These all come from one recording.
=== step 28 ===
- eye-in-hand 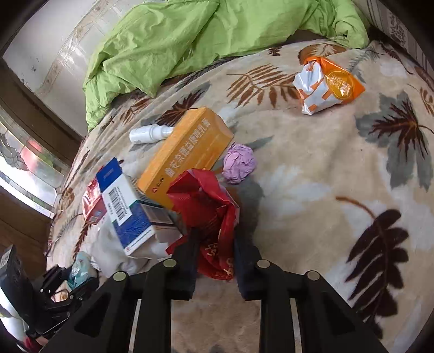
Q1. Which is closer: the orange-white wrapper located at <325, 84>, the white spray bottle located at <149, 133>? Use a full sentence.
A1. Between the orange-white wrapper located at <325, 84> and the white spray bottle located at <149, 133>, the lens is nearest to the orange-white wrapper.

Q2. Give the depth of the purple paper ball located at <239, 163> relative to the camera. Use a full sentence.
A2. From the viewpoint of this photo, the purple paper ball located at <239, 163> is 138 millimeters away.

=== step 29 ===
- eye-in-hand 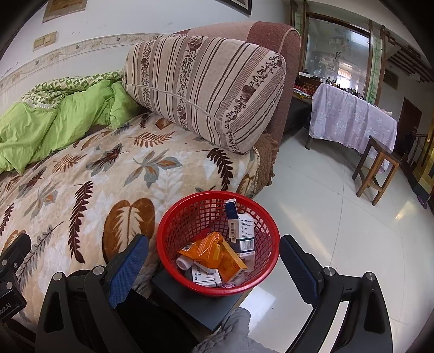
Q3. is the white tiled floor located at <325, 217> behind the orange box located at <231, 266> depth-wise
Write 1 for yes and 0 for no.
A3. 1

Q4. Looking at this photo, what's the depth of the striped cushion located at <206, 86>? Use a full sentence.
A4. The camera's distance to the striped cushion located at <206, 86> comes out to 410 millimeters.

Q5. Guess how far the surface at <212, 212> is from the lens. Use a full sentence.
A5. The camera is separated from the surface at <212, 212> by 365 millimeters.

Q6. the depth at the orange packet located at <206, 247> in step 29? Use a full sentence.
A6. From the lens, the orange packet located at <206, 247> in step 29 is about 279 millimeters away.

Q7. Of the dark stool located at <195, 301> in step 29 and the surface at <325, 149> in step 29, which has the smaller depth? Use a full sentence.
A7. Depth-wise, of the dark stool located at <195, 301> in step 29 and the surface at <325, 149> in step 29, the nearer is the dark stool located at <195, 301> in step 29.

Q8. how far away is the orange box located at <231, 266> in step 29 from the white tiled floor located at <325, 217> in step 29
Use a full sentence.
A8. As the crow flies, the white tiled floor located at <325, 217> in step 29 to the orange box located at <231, 266> in step 29 is 899 millimeters.

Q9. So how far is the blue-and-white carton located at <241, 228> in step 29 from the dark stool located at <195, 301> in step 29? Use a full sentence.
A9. The distance separating the blue-and-white carton located at <241, 228> in step 29 and the dark stool located at <195, 301> in step 29 is roughly 207 millimeters.

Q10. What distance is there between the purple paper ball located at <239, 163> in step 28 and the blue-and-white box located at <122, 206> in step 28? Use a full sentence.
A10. As the crow flies, the purple paper ball located at <239, 163> in step 28 to the blue-and-white box located at <122, 206> in step 28 is 109 millimeters.

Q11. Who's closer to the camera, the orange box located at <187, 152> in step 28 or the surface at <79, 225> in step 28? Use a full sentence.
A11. In the comparison between the orange box located at <187, 152> in step 28 and the surface at <79, 225> in step 28, the closer to the camera is the orange box located at <187, 152> in step 28.

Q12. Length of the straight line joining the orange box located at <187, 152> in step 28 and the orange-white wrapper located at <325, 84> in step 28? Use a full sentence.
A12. In the real scene, the orange box located at <187, 152> in step 28 and the orange-white wrapper located at <325, 84> in step 28 are separated by 151 millimeters, point to point.

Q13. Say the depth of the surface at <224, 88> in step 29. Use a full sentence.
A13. The surface at <224, 88> in step 29 is at a depth of 377 millimeters.

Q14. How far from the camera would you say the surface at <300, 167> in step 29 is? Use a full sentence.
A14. From where the picture was taken, the surface at <300, 167> in step 29 is about 1272 millimeters away.

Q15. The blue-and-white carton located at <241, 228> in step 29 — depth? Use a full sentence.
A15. The blue-and-white carton located at <241, 228> in step 29 appears at a camera distance of 315 millimeters.

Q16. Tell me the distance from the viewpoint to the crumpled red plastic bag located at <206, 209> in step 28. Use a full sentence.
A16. The picture puts the crumpled red plastic bag located at <206, 209> in step 28 at a depth of 113 millimeters.

